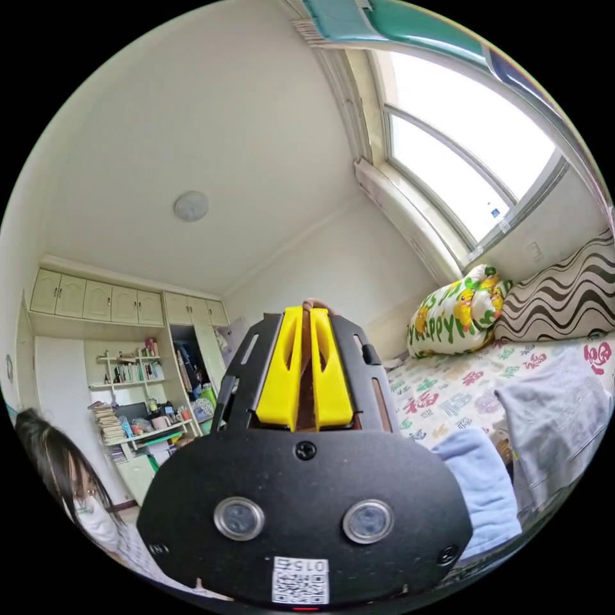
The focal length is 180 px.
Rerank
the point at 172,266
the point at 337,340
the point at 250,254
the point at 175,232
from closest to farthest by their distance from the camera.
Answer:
the point at 337,340
the point at 175,232
the point at 172,266
the point at 250,254

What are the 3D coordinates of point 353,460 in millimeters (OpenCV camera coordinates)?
(13, 43, 41)

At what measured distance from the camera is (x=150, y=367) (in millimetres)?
1943

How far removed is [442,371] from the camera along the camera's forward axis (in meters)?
0.952

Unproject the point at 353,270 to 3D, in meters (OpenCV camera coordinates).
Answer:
(0.614, -0.574, 2.437)

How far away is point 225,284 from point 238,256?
2.406 feet

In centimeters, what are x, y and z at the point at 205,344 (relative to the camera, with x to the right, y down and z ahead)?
(-164.5, 53.2, 256.7)

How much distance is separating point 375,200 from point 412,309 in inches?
58.71

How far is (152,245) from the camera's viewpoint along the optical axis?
1655 mm

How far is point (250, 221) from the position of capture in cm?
214.5

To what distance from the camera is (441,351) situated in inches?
45.73

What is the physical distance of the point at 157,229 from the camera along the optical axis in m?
1.519

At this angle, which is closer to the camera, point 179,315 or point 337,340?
point 337,340

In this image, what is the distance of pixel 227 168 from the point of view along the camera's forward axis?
4.459 feet

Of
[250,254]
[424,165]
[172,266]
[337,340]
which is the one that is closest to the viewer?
[337,340]

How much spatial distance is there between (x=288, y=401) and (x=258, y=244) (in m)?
2.875

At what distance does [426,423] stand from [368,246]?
2300 millimetres

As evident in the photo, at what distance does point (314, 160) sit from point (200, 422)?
356.7cm

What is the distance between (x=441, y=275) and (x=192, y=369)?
3320mm

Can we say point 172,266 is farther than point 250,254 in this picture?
No

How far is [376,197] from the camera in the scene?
190.6cm

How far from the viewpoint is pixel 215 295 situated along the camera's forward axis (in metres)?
3.250
